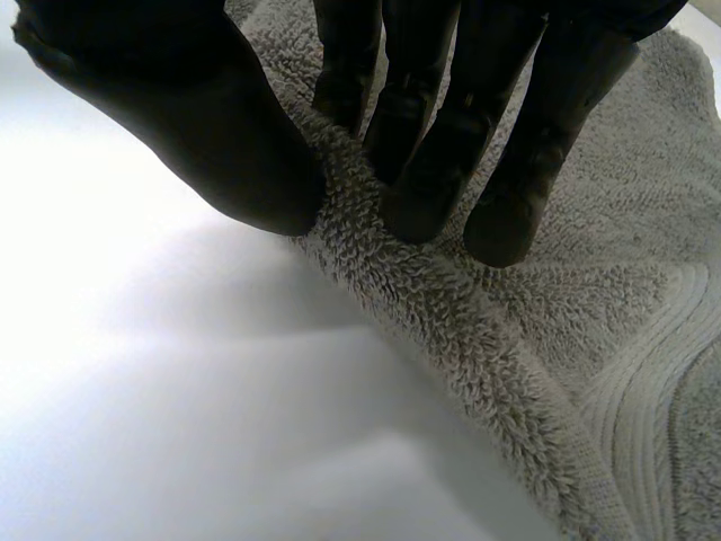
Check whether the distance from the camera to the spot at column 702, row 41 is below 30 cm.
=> no
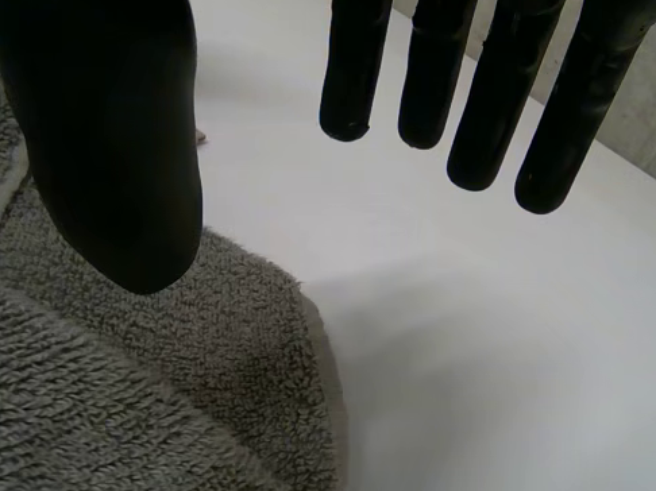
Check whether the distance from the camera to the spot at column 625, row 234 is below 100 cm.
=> yes
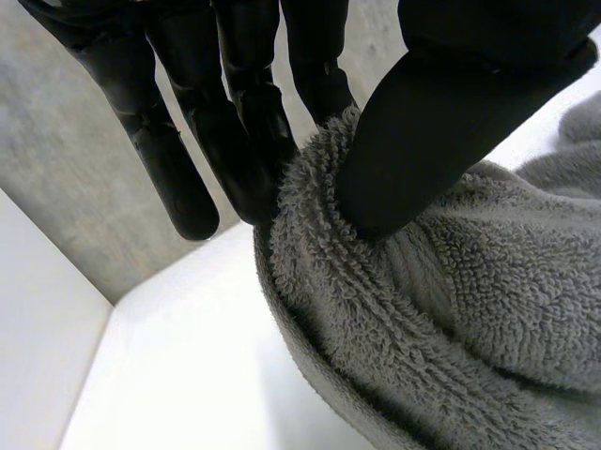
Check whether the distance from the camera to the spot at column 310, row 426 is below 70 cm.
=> yes
